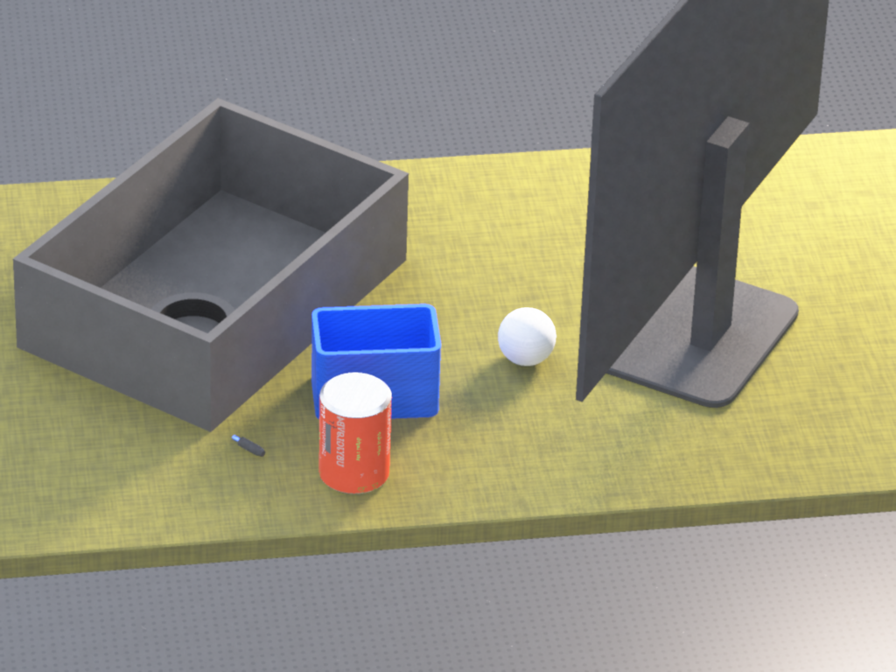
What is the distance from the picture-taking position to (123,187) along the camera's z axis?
444.2cm

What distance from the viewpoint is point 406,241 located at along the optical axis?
14.835ft

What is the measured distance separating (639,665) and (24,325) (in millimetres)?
992

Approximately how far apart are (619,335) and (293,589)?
972 millimetres

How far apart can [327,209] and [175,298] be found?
0.760ft

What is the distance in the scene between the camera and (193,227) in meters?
4.57

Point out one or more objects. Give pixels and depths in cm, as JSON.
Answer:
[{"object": "monitor", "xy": [690, 193], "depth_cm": 425.9}, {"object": "ball", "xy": [527, 337], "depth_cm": 434.7}]

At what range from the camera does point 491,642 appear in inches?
195.30

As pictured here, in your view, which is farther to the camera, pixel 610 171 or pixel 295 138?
pixel 295 138

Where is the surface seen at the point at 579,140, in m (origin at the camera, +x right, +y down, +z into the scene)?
(0.192, -0.284, 5.843)

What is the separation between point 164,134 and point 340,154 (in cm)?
136.5

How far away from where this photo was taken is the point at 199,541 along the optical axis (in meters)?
4.14

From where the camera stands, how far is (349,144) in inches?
229.02

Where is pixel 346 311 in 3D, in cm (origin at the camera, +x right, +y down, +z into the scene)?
(-10.9, -2.6, 431.4)

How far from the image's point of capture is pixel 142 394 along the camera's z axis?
4312 mm

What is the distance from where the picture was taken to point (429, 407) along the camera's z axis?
14.121ft
